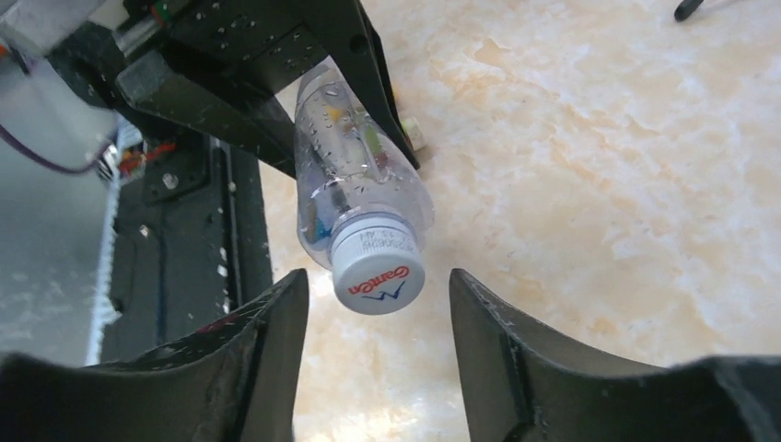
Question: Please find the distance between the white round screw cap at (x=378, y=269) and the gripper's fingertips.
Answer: about 2.1 centimeters

